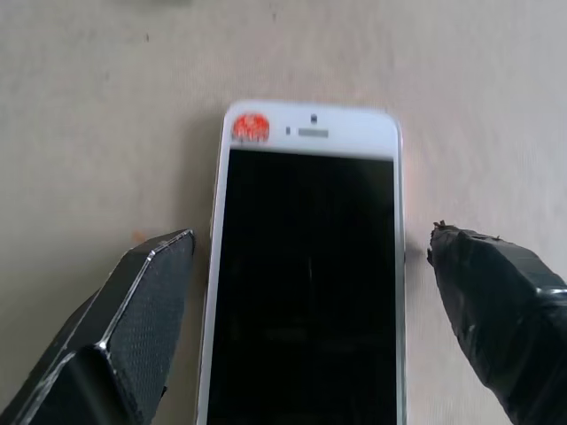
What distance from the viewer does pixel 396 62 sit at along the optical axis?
127 mm

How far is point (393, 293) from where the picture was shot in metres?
0.098

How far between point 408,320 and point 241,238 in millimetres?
57

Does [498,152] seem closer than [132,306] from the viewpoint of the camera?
No

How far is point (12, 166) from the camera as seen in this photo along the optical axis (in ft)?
0.342

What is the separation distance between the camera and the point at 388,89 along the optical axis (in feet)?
0.408

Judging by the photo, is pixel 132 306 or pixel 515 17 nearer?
pixel 132 306

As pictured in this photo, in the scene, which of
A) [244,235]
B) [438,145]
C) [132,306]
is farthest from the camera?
[438,145]

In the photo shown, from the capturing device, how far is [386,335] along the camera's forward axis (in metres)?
0.092

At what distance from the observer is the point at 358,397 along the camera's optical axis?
0.289 ft

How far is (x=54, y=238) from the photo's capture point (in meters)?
0.101

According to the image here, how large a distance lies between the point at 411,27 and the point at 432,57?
0.014 meters

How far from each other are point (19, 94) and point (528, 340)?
148 millimetres

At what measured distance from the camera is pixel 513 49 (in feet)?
0.436

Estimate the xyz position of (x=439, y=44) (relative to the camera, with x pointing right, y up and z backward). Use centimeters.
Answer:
(6.1, 6.3, -13.0)

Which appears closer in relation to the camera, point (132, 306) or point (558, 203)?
point (132, 306)

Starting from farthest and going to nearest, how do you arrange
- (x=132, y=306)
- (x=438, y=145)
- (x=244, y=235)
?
1. (x=438, y=145)
2. (x=244, y=235)
3. (x=132, y=306)

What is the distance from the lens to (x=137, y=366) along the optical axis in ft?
0.208

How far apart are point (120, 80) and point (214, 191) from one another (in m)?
0.053

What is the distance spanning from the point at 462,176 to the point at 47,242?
13.3 cm

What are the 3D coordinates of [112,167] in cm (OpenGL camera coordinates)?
(-5.1, 1.4, -10.8)

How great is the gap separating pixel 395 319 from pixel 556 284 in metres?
0.041

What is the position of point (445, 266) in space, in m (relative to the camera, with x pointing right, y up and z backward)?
(0.044, -0.015, -0.093)
